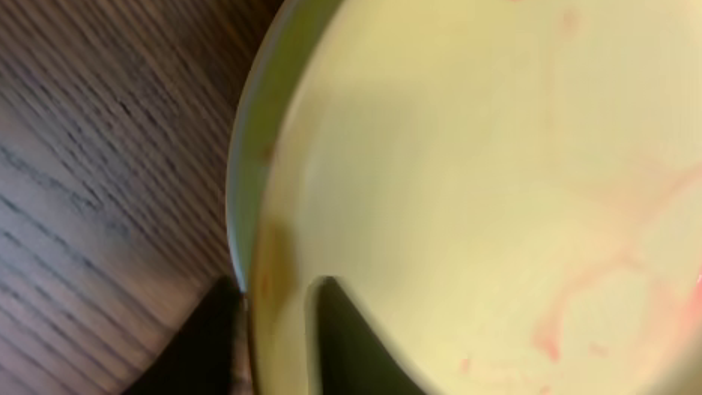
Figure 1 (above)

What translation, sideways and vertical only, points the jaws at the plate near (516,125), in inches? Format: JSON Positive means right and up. {"right_in": 2.7, "up_in": 0.4}
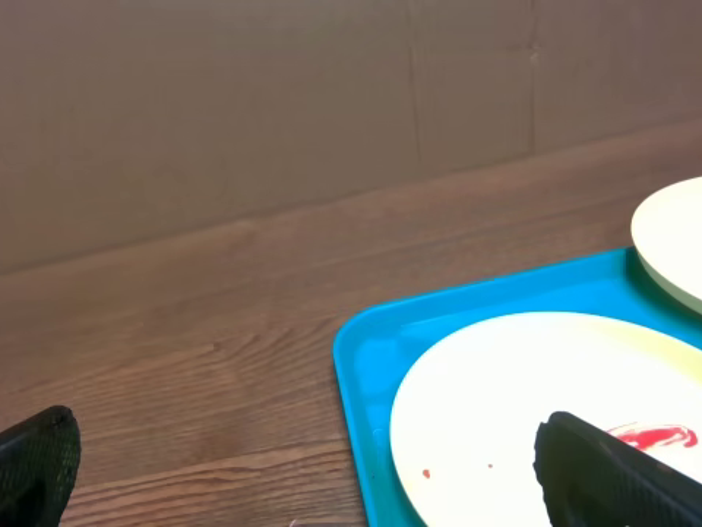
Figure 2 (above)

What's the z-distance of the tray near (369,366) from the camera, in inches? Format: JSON {"estimate_in": 13.1}
